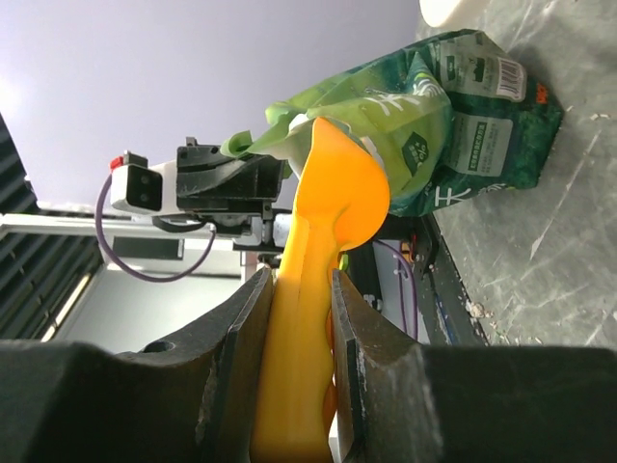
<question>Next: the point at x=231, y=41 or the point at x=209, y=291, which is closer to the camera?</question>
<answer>the point at x=231, y=41</answer>
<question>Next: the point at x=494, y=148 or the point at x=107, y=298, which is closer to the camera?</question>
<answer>the point at x=494, y=148</answer>
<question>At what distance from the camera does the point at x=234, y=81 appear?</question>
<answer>approx. 753 millimetres</answer>
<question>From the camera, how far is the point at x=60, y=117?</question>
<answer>approx. 815 millimetres</answer>
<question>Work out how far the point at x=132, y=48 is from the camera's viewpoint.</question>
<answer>approx. 721 millimetres</answer>
